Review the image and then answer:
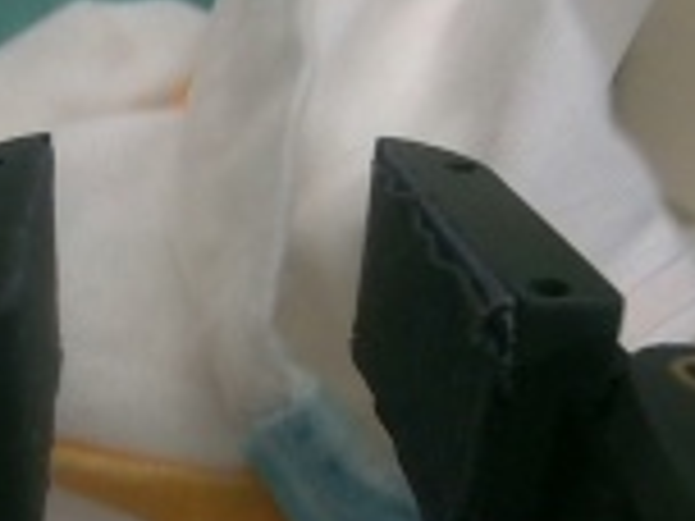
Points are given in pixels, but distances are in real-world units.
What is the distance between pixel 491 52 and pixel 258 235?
41 millimetres

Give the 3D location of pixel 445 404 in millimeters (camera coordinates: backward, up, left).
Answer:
(-94, -13, -9)

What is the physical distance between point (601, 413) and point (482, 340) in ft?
0.038

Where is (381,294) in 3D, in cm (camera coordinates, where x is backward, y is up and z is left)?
(-10.7, -0.4, -0.3)

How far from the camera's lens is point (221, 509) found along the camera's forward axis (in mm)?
133

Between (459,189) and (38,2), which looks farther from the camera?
(38,2)

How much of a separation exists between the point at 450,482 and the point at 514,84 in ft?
0.179

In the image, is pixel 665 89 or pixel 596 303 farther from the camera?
pixel 665 89

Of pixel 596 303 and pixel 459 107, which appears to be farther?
pixel 459 107

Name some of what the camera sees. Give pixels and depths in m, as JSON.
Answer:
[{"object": "bag", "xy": [253, 198], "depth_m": 0.115}]

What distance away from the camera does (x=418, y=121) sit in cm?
12.8

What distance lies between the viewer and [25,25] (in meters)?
0.184

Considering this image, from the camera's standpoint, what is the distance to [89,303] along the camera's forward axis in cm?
13.2

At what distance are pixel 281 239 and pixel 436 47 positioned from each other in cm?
4.3

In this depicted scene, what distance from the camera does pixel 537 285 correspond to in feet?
0.285

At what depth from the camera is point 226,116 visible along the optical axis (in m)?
0.129

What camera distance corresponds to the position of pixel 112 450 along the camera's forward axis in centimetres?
13.1

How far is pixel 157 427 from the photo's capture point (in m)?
0.131
